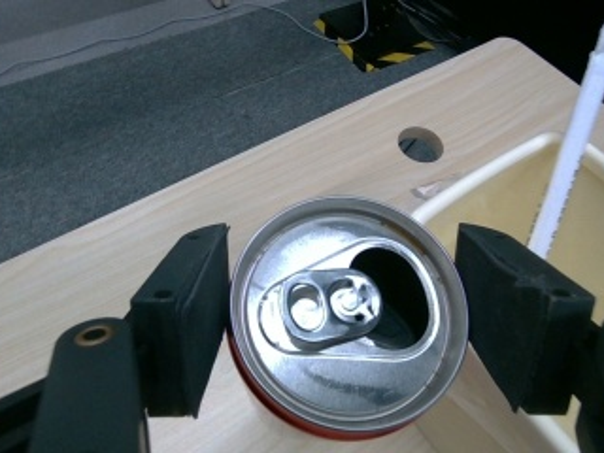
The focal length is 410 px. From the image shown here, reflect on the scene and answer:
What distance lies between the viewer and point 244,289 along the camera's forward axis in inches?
3.57

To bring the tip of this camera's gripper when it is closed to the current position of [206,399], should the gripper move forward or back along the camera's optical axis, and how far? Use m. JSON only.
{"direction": "forward", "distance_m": 0.178}

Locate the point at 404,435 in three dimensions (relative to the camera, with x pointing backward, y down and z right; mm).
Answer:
(-291, 150, 74)

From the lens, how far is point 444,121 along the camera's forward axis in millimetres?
449

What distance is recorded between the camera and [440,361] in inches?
3.43

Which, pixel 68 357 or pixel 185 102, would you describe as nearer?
pixel 68 357

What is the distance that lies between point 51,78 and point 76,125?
231 millimetres

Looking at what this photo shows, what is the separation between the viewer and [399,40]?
150.1 cm

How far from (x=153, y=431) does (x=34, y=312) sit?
12.9cm

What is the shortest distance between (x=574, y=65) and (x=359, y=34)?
74.4 cm

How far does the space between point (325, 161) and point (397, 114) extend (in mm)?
108

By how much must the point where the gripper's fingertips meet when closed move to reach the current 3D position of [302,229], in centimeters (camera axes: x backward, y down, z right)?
(1.6, -0.7, -1.2)

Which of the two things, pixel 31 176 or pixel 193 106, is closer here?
pixel 31 176

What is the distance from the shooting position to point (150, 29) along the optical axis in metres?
1.464

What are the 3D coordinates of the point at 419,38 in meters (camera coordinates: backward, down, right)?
(-1.517, -0.703, 0.442)

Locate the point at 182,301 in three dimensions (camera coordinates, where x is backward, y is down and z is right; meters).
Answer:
(-0.070, 0.013, -0.020)

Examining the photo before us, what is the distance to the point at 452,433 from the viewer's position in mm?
249

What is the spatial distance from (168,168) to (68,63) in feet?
1.857

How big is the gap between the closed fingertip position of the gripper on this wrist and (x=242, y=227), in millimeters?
257

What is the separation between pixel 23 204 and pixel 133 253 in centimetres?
93.7

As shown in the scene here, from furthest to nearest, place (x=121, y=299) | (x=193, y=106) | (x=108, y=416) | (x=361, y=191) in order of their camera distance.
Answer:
1. (x=193, y=106)
2. (x=361, y=191)
3. (x=121, y=299)
4. (x=108, y=416)

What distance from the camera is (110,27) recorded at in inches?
57.31

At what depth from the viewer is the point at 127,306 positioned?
1.048 ft

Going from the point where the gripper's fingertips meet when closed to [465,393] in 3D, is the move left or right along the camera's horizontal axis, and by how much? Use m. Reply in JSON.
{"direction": "right", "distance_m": 0.065}

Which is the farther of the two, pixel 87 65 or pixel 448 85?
pixel 87 65

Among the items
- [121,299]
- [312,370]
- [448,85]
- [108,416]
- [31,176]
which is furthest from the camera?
[31,176]

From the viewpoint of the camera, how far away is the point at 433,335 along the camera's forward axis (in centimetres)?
8.9
